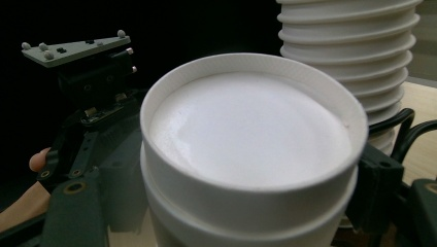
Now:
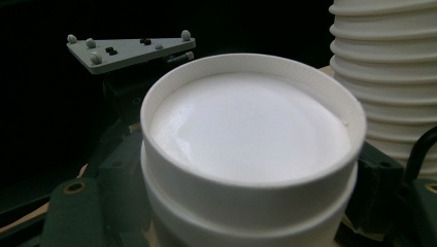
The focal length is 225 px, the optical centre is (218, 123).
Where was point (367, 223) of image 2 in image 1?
on the gripper
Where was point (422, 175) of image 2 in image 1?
hidden
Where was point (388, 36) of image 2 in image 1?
[316, 62]
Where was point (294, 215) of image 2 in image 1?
on the gripper
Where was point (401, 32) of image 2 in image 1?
[324, 59]
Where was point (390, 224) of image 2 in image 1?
on the gripper
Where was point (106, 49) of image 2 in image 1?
moved
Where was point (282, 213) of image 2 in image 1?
on the gripper
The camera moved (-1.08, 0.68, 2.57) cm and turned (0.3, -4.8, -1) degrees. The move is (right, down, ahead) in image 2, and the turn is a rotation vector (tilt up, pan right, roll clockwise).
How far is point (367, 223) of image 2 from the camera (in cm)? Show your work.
Match in image 1: it moves with the camera, so can't triangulate
Depth ≈ 7.4 cm
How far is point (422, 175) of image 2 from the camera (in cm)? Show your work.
Match in image 1: hidden, so can't triangulate
Depth ≈ 14.2 cm
